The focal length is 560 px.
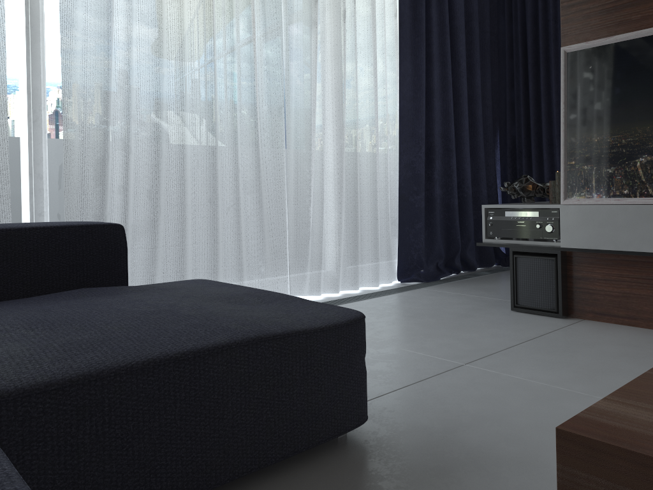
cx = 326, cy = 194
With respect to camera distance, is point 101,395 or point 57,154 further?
point 57,154

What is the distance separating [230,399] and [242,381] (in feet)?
0.13

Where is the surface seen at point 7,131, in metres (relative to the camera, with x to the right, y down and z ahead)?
(-1.21, -0.24, 2.15)

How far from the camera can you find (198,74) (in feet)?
8.72

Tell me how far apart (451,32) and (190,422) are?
352cm

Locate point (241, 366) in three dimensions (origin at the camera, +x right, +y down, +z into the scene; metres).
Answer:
(-0.16, 0.33, 1.08)

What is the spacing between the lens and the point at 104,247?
1.74 m

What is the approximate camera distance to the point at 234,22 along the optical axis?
111 inches

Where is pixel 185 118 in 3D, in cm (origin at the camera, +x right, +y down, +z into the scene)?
(-65, -35, 258)

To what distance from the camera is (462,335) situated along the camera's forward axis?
2.25 meters

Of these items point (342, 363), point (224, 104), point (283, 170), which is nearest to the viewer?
point (342, 363)

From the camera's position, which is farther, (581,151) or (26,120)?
(581,151)

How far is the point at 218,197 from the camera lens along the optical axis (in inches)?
105

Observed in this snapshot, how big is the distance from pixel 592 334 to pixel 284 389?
5.16 feet

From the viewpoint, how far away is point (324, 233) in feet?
10.5

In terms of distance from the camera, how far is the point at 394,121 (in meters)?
3.57

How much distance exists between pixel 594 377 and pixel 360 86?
7.11 ft

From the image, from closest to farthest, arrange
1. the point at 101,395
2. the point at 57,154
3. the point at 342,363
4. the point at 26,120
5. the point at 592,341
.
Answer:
the point at 101,395 < the point at 342,363 < the point at 592,341 < the point at 26,120 < the point at 57,154

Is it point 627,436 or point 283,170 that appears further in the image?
point 283,170

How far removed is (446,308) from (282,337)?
5.87ft

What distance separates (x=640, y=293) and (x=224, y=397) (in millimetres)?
1930

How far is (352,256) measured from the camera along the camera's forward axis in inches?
129

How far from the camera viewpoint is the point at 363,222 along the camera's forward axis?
3397 mm
